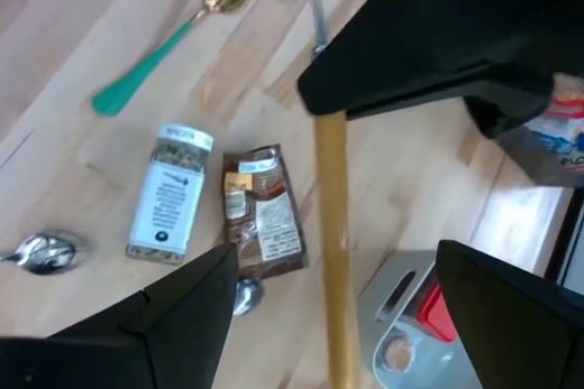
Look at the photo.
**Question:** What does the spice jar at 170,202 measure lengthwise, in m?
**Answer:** 0.105

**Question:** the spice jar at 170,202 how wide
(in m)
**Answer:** 0.040

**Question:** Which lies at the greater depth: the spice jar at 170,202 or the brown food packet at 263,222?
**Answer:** brown food packet

